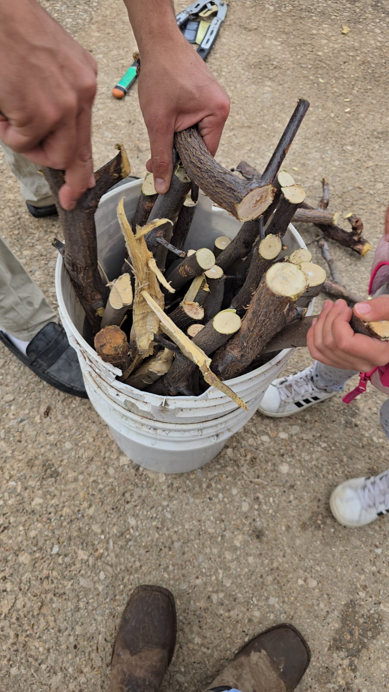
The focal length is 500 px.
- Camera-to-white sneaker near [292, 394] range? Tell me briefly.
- Estimated at 87.0 cm.
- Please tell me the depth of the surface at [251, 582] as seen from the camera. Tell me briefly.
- Looks like 75.7 cm.
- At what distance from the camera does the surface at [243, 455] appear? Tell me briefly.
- Approximately 86.1 cm.
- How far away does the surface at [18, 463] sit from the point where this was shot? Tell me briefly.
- Looks like 81.4 cm.
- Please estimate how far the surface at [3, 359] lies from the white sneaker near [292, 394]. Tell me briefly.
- Close to 53.1 cm.
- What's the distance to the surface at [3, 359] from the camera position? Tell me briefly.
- Close to 91.6 cm.
